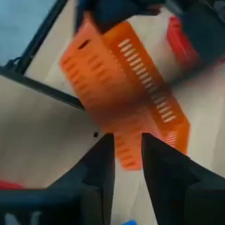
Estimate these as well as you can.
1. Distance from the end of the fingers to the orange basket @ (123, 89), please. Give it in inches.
3.3
